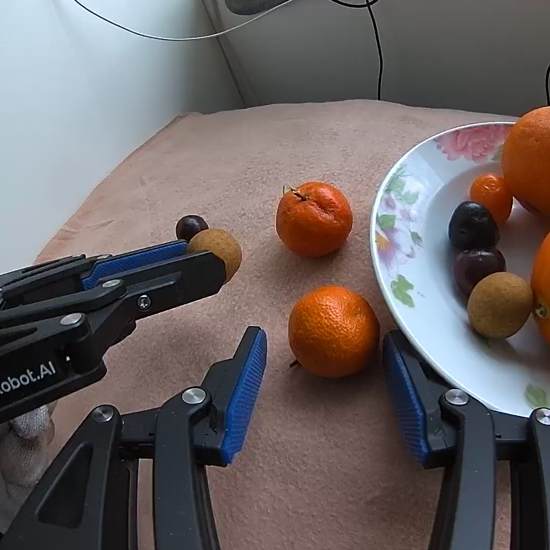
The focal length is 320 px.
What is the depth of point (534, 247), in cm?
13.8
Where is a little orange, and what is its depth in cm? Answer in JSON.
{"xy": [332, 325], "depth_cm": 11.1}
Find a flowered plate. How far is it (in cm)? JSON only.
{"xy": [517, 375], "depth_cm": 9.1}
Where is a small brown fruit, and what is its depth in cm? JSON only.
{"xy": [218, 241], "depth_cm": 13.5}
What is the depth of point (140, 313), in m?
0.094
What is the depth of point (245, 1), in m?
0.344
